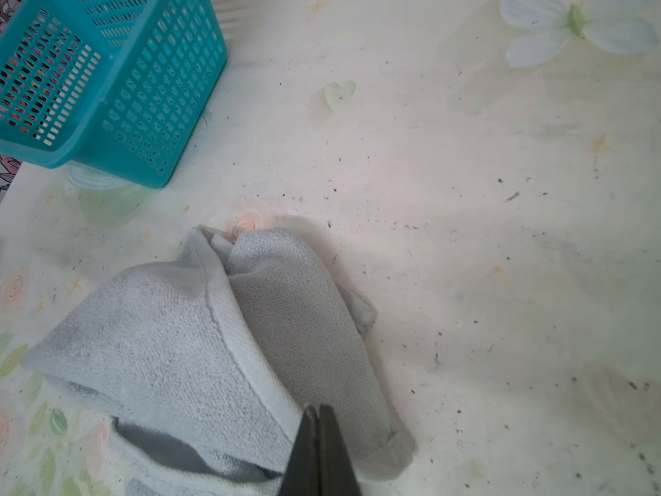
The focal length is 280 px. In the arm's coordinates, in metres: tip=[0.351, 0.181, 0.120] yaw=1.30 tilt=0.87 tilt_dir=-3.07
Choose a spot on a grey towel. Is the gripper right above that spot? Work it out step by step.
Grey towel: at (200, 354)
Going straight down, the gripper lands at: (366, 396)
Gap right in the image ~ -0.070 m
Gap up in the image ~ 0.022 m
Image right, in the arm's axes = (cos(yaw), sin(yaw)) = (cos(1.30), sin(1.30)) = (0.267, 0.964)
Image up, in the arm's axes = (-sin(yaw), cos(yaw)) = (-0.964, 0.267)
Move = gap right * image right + gap up * image up = -0.070 * (0.267, 0.964) + 0.022 * (-0.964, 0.267) = (-0.040, -0.062) m
New position = tip + move = (0.351, 0.181) + (-0.040, -0.062) = (0.311, 0.119) m
Length of the move = sqrt((-0.040)**2 + (-0.062)**2) = 0.074 m
Lined up (within 0.02 m)? 0.074 >= 0.02, so no
